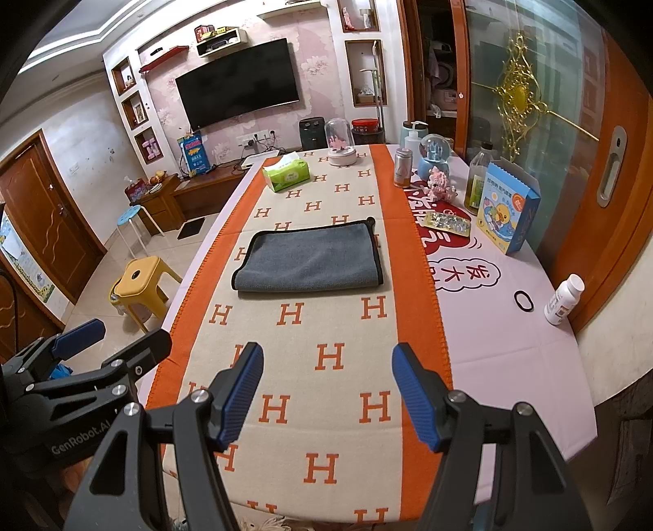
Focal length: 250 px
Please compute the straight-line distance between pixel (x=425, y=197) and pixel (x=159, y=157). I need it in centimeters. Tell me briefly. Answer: Around 273.3 centimetres.
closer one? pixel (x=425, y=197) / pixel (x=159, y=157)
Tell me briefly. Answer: pixel (x=425, y=197)
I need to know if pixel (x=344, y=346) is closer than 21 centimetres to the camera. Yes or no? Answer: no
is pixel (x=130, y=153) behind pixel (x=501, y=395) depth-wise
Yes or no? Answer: yes
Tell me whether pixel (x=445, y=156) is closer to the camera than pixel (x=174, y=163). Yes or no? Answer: yes
